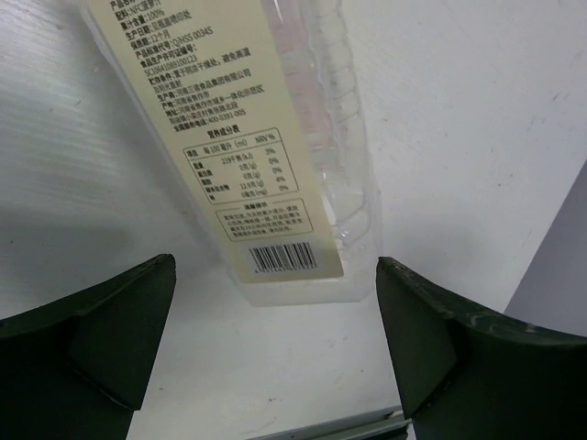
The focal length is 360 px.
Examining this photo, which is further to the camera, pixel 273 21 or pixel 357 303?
pixel 357 303

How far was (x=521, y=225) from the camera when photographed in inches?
17.97

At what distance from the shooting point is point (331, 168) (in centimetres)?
13.8

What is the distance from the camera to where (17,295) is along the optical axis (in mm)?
178

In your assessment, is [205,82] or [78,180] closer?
[205,82]

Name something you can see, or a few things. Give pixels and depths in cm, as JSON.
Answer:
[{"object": "cream-labelled bottle", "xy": [239, 137], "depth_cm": 12.6}]

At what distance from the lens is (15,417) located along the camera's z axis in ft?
0.222

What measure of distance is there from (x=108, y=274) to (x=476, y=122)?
32.4 centimetres

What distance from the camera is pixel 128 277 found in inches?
4.54

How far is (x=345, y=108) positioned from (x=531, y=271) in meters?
0.493

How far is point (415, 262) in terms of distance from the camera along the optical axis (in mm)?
357

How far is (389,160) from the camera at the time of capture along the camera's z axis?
11.19 inches

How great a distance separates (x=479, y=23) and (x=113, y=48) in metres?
0.285

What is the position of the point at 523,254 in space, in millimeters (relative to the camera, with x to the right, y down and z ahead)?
(328, 43, 494)

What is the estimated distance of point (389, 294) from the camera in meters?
0.130

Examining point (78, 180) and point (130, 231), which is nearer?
point (78, 180)

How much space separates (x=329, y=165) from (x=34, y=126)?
0.427 ft

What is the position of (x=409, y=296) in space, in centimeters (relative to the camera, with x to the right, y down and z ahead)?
(3.7, 2.2, 10.7)
